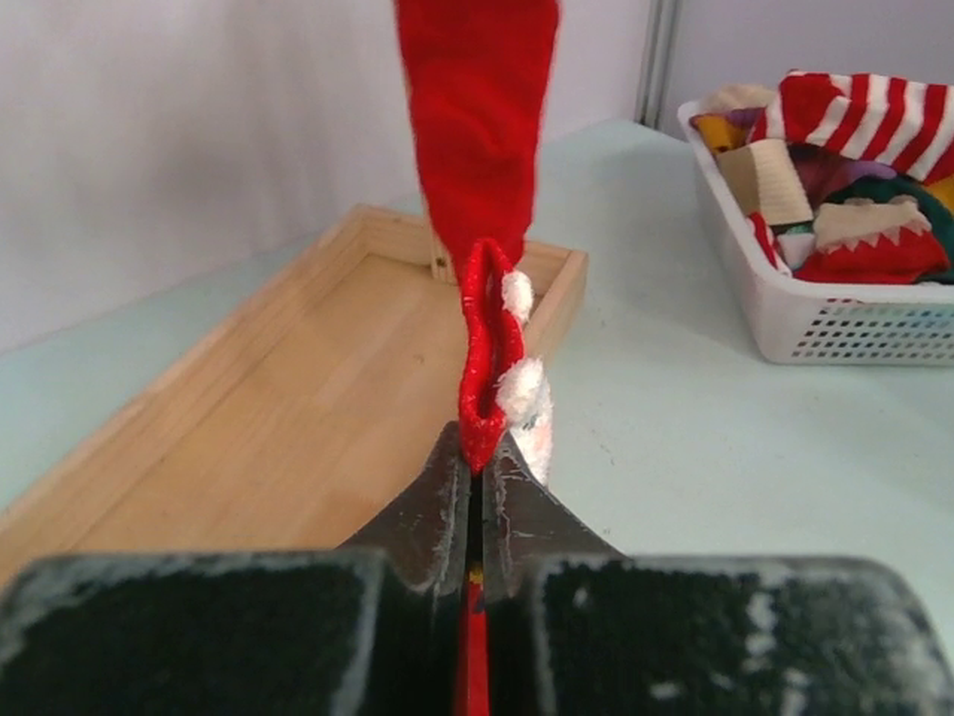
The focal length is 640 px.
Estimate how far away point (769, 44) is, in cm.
77.2
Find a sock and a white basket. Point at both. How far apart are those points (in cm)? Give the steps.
Sock: pixel (889, 120), depth ~ 51.7 cm
White basket: pixel (823, 324), depth ~ 47.5 cm
Difference across the image ~ 18.5 cm
Depth difference = 51.7 - 47.5 = 4.2 cm
Total distance = sqrt(difference across the image**2 + depth difference**2) = sqrt(18.5**2 + 4.2**2) = 19.0 cm
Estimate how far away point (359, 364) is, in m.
0.53
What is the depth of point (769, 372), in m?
0.52
